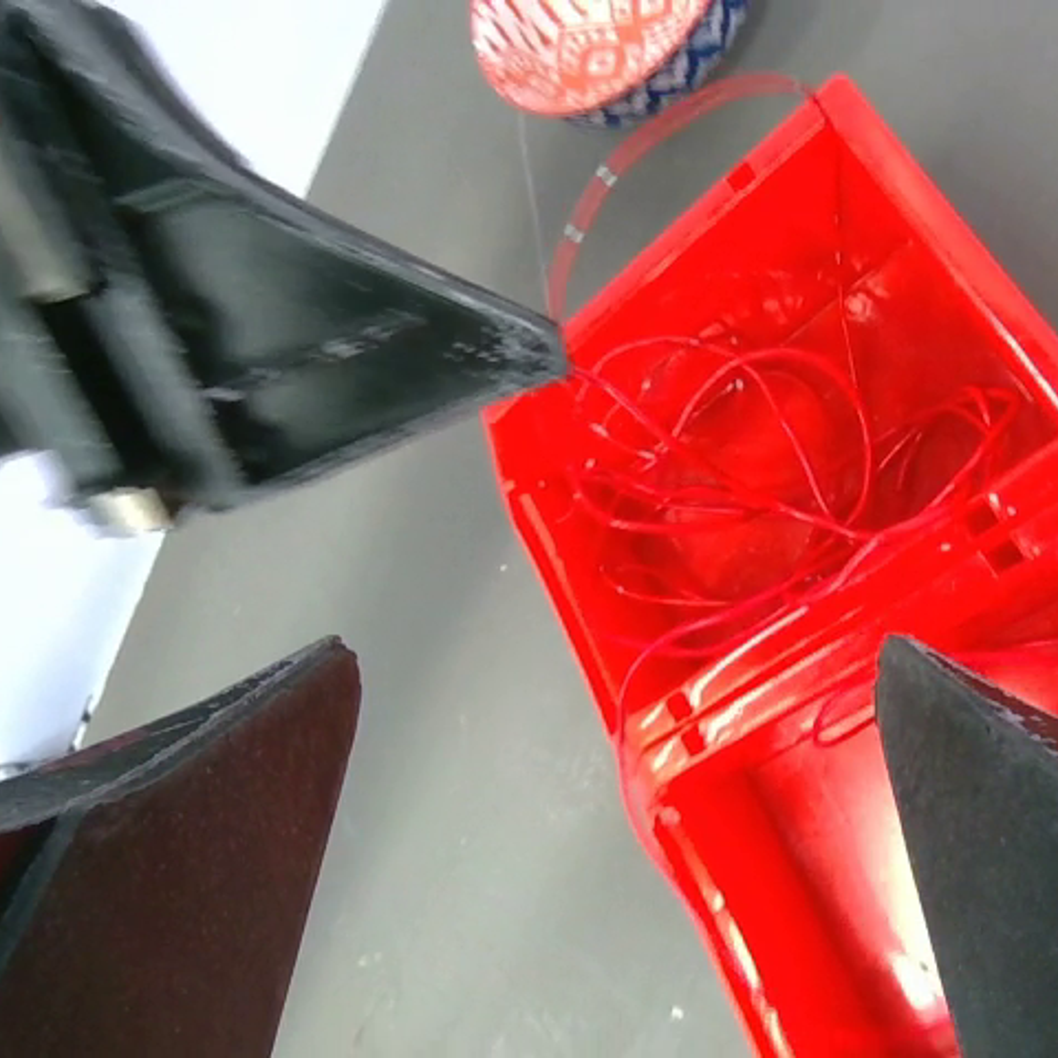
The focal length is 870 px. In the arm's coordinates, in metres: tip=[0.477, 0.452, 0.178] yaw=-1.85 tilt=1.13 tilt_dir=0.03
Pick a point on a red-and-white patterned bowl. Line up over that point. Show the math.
Red-and-white patterned bowl: at (596, 45)
Where the gripper would land: (783, 663)
Error right in the picture ≈ -0.095 m
Error up in the picture ≈ 0.249 m
Picture right, in the arm's axes = (cos(yaw), sin(yaw)) = (cos(-1.85), sin(-1.85)) = (-0.276, -0.961)
Picture up, in the arm's axes = (-sin(yaw), cos(yaw)) = (0.961, -0.276)
Move = error right × picture right + error up × picture up = -0.095 × (-0.276, -0.961) + 0.249 × (0.961, -0.276) = (0.266, 0.023) m
Goal = tip + move = (0.477, 0.452) + (0.266, 0.023) = (0.743, 0.475) m
Length of the move = √(0.266² + 0.023²) = 0.267 m
Lined up already (within 0.02 m)? 0.267 ≥ 0.02, so no
